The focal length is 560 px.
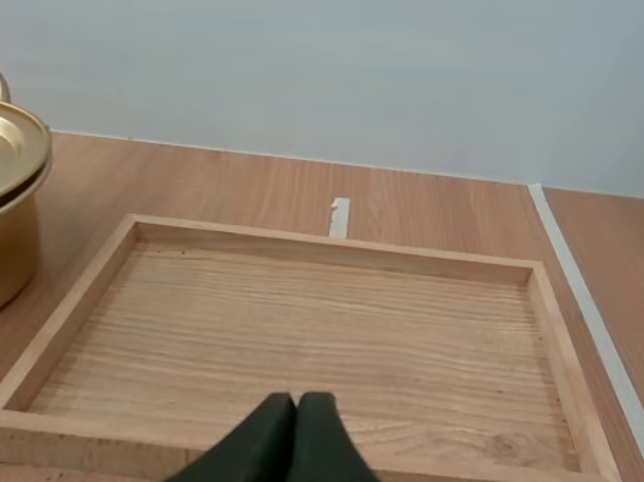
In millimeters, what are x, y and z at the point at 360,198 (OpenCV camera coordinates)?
(31, -33, 441)

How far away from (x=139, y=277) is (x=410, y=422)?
0.18m

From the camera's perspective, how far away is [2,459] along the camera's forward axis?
9.29 inches

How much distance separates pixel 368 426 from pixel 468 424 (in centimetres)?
4.8

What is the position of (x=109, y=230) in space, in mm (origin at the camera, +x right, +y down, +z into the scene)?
(-141, -7, 384)

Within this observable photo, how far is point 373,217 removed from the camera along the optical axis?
41.9 centimetres

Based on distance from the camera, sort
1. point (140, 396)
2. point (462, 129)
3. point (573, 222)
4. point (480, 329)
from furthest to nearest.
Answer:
point (462, 129)
point (573, 222)
point (480, 329)
point (140, 396)

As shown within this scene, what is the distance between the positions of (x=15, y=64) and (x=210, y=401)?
1.176 feet

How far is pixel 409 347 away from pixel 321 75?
0.808 ft

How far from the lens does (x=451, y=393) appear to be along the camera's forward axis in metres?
0.27

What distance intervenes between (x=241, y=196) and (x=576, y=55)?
0.912 ft

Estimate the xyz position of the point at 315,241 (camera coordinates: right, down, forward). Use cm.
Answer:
(-0.3, 0.1, 34.6)

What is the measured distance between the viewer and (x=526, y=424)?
25.7cm

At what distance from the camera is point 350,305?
1.056ft

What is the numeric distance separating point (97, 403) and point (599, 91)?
0.41 metres

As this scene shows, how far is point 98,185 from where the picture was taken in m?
0.43

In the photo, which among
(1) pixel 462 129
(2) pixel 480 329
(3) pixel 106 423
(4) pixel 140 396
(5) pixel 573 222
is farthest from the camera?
(1) pixel 462 129

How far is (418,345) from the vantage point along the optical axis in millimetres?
298

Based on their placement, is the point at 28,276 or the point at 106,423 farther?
the point at 28,276

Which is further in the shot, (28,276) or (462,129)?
(462,129)

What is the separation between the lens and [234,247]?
0.35 metres

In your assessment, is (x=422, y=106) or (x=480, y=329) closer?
(x=480, y=329)

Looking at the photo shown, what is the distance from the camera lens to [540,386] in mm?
277
